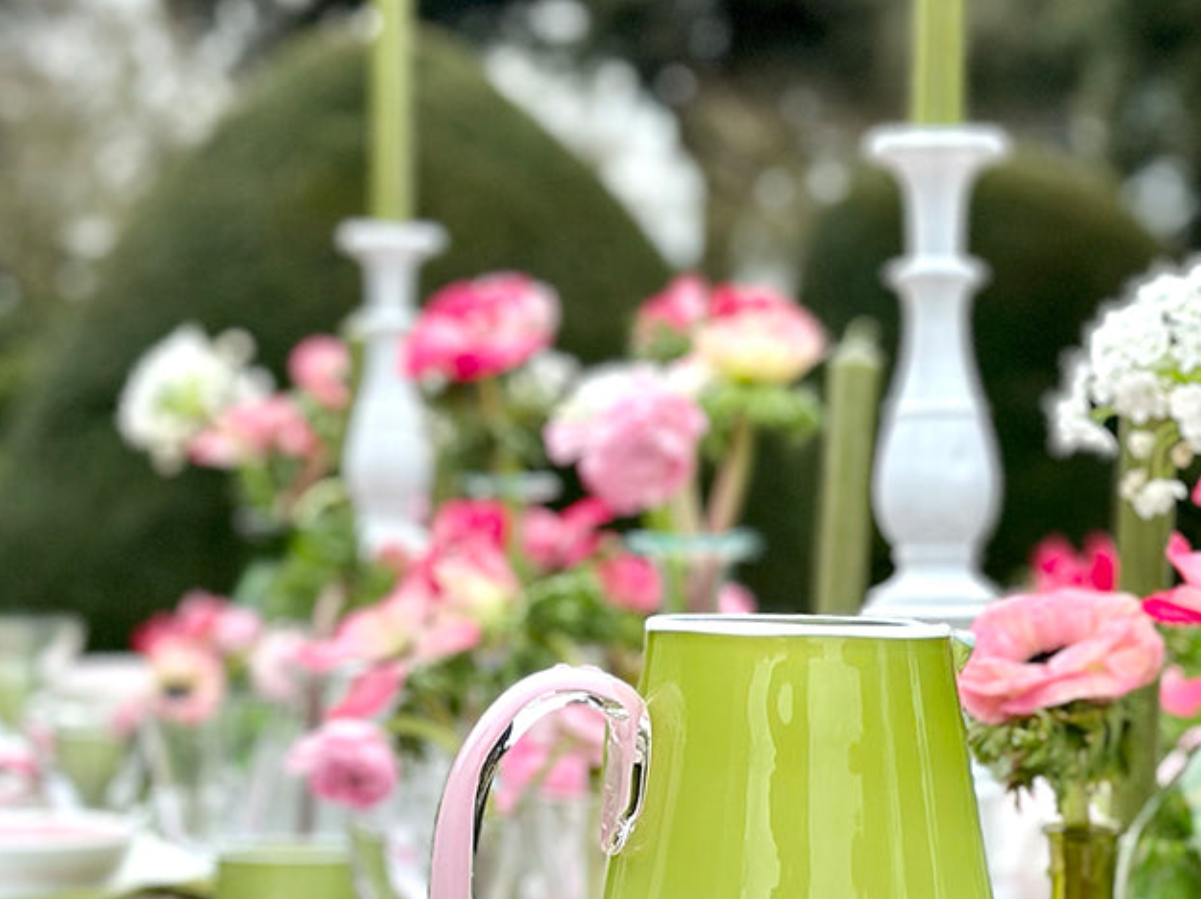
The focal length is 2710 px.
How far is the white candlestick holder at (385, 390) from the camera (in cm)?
231.4
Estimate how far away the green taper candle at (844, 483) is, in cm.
143.1
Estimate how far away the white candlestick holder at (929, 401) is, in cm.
148.3
